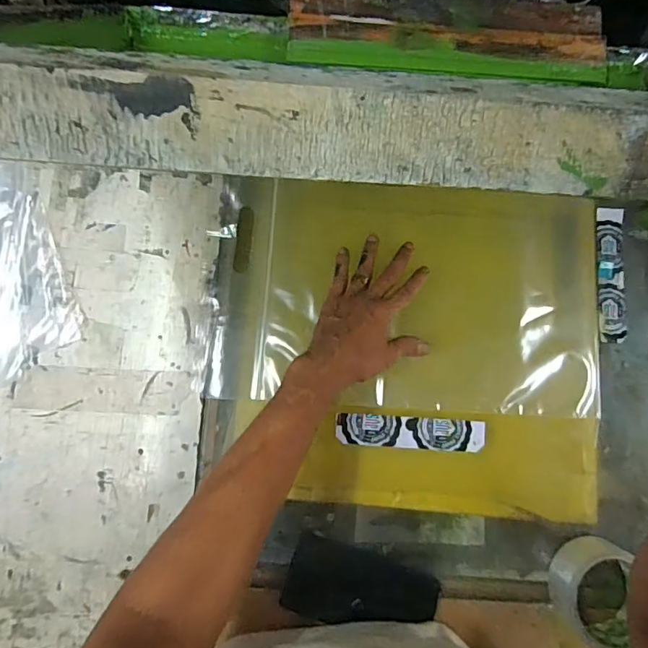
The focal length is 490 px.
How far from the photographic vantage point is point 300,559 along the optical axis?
51.9cm

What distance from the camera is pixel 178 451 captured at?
21.18 inches

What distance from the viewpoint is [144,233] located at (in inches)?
22.24

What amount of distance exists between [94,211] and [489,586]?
588 mm

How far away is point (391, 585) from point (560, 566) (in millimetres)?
172

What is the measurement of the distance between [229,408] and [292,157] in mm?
399

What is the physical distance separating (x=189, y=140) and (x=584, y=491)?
1.915 feet

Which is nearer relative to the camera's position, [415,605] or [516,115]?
[516,115]

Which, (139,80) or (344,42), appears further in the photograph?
(344,42)

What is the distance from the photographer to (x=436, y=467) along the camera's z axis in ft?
1.874

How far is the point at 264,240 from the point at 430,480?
13.15 inches

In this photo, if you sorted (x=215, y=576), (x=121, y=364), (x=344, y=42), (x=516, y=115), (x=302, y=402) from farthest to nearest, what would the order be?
(x=121, y=364), (x=344, y=42), (x=302, y=402), (x=215, y=576), (x=516, y=115)

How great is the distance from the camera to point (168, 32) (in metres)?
0.535

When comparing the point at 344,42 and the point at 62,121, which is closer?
the point at 62,121

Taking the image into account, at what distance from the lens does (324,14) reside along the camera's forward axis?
0.501 metres

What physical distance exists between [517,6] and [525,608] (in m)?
0.627

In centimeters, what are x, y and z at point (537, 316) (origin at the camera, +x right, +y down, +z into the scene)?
(23.5, -0.9, 52.8)

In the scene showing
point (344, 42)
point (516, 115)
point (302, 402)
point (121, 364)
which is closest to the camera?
point (516, 115)

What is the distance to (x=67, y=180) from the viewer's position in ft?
1.875

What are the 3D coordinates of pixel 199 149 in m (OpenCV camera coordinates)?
(-0.046, -0.066, 0.183)

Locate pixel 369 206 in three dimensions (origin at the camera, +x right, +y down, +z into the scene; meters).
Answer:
(0.059, -0.151, 0.618)

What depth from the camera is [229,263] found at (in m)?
0.563

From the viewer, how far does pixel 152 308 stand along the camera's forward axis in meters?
0.555
